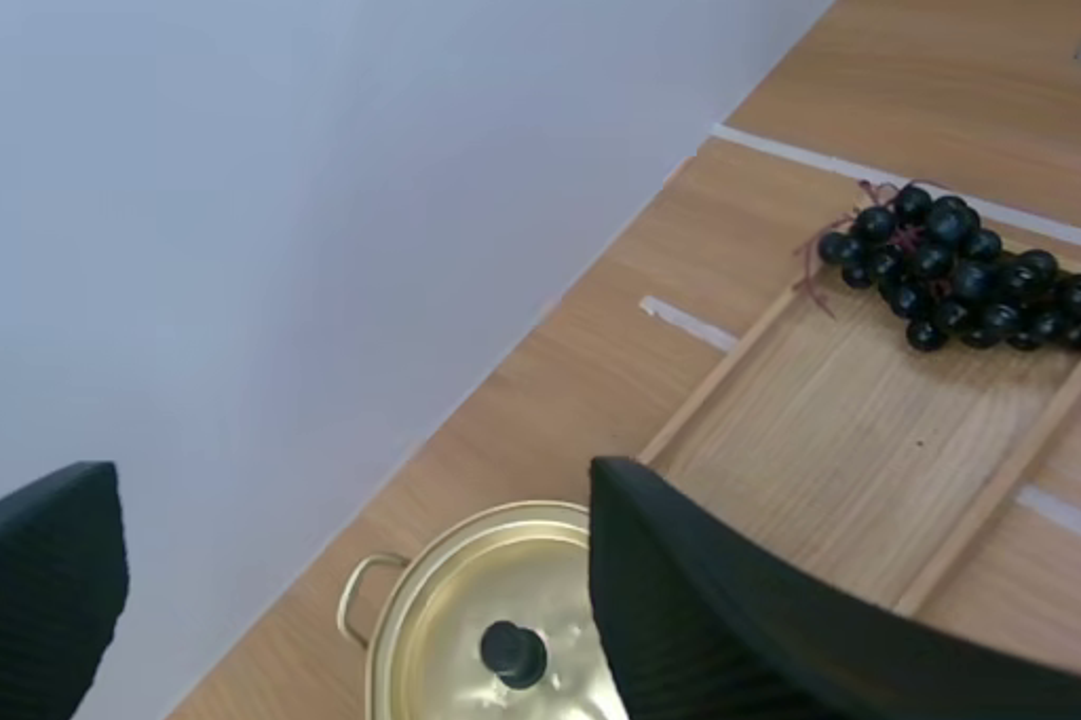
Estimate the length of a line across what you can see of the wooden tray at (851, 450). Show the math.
True span ≈ 16.3 cm
Edges: (762, 317), (1005, 504)
Apparent span = √((1005 - 762)² + (504 - 317)²) = 307 px
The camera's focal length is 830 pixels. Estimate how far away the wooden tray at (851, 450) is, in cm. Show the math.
Depth = focal length × true span / apparent span = 830 × 16.3 / 307 = 44.1 cm
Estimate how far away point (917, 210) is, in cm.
47.9
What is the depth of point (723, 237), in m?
0.597
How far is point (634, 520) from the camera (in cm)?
9.5
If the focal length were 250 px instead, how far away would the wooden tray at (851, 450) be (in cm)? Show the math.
Depth = focal length × true span / apparent span = 250 × 16.3 / 307 = 13.3 cm
